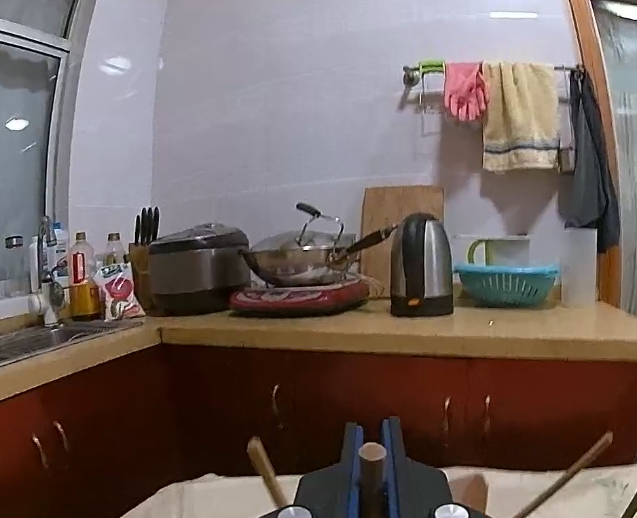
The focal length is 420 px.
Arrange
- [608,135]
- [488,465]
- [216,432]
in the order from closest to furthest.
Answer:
1. [488,465]
2. [216,432]
3. [608,135]

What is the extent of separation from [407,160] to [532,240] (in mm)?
469

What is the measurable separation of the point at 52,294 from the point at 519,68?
155.6 cm

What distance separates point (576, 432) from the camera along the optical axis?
2.057ft

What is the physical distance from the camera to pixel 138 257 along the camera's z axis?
4.086 feet

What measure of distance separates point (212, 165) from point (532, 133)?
114.2cm

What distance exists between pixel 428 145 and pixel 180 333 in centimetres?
92.0

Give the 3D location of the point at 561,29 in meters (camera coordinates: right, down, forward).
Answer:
(0.775, -0.831, 1.087)

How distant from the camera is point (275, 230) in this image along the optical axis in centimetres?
147.6

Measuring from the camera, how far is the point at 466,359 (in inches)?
27.45

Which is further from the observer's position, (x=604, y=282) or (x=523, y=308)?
(x=604, y=282)

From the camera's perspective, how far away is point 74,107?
4.268ft

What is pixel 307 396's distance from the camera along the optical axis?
822mm

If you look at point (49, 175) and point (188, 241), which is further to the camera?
point (49, 175)

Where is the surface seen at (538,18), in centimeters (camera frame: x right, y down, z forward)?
(70.5, -87.4, 111.6)

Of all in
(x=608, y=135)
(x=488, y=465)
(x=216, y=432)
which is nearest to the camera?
(x=488, y=465)

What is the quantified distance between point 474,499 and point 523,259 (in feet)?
2.743

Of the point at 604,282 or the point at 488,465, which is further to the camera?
the point at 604,282

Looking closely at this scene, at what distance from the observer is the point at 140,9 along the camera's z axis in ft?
5.056

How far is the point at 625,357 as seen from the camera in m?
0.575

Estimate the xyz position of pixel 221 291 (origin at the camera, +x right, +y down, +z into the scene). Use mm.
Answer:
(-270, 85, 1129)

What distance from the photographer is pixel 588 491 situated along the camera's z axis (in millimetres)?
436

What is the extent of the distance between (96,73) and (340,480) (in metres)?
1.777
